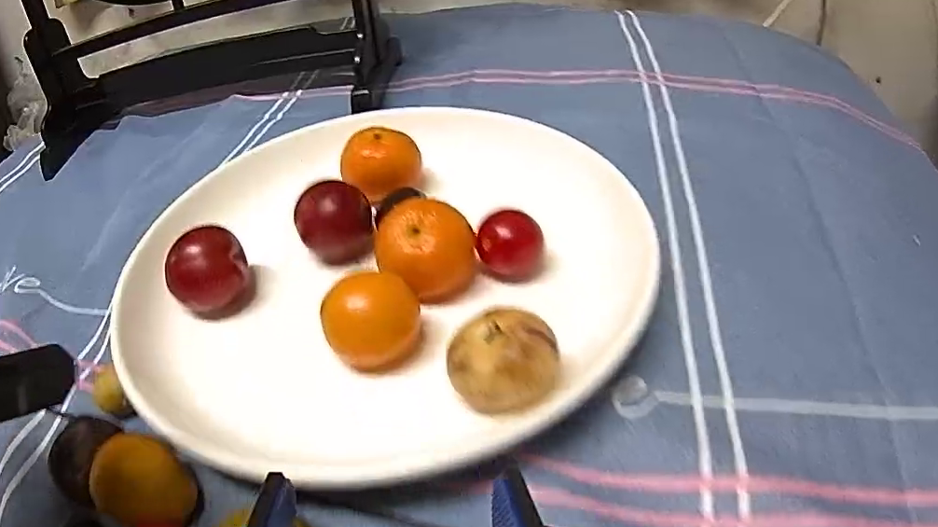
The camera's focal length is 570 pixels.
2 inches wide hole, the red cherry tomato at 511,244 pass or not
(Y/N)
Y.

